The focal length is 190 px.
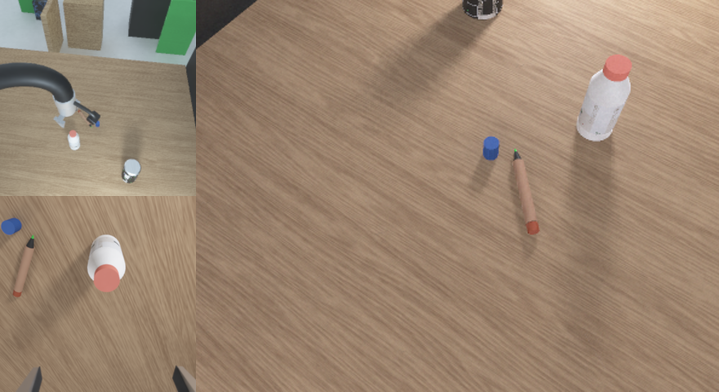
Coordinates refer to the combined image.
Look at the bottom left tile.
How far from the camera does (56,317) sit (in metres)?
0.398

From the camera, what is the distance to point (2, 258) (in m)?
0.337

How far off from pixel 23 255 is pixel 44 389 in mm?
380

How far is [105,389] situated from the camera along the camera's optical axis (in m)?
0.509

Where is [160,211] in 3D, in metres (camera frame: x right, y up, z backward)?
(0.096, 0.126, -0.294)

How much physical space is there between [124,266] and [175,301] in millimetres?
176

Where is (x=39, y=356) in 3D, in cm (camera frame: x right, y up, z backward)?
(-13.9, -14.8, -45.5)

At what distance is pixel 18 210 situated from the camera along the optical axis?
29.8cm

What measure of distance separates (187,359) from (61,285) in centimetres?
33.4

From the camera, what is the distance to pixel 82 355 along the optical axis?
451mm

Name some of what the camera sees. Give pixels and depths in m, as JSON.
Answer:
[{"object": "marker", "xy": [24, 267], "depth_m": 0.329}, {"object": "bottle", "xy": [106, 263], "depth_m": 0.226}, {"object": "cap", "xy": [11, 226], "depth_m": 0.284}]

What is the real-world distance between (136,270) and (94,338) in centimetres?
18.0

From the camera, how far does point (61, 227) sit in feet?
1.016

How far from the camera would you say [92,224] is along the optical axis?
0.306m

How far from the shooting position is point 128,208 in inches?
11.55
